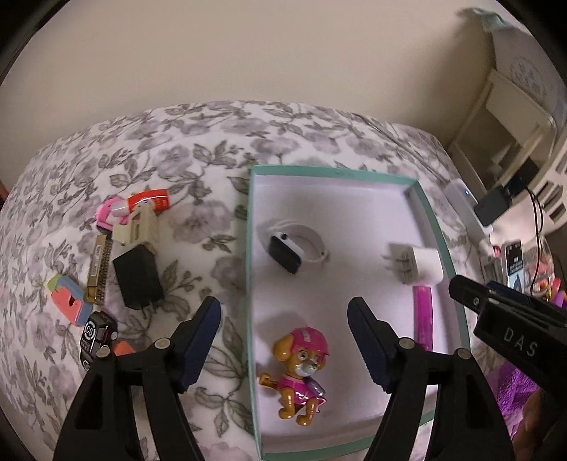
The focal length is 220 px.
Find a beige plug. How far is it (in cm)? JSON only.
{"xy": [136, 227], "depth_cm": 19.8}
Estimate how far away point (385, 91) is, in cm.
35.8
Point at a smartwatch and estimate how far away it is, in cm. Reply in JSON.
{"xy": [291, 246], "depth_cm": 18.8}
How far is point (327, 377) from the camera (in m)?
0.167
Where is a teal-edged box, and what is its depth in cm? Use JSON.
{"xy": [434, 220], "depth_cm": 23.3}
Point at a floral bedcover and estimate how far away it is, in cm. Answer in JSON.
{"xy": [198, 170], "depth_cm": 27.1}
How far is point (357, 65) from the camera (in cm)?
31.6
